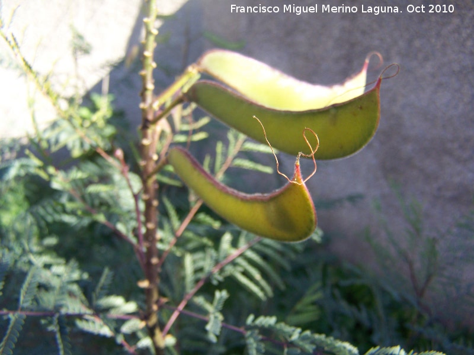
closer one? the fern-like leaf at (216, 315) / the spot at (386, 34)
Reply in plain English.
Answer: Of the fern-like leaf at (216, 315) and the spot at (386, 34), the one in front from the camera's view is the fern-like leaf at (216, 315).
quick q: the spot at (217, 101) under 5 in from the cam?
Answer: no
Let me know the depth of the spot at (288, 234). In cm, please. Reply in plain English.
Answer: The camera sees the spot at (288, 234) at a depth of 18.8 cm.
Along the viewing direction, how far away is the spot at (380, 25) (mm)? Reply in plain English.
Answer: The z-distance from the camera to the spot at (380, 25) is 354 mm.
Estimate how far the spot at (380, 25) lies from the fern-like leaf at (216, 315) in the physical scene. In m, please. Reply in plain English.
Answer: The segment joining the fern-like leaf at (216, 315) and the spot at (380, 25) has a length of 0.240 m.
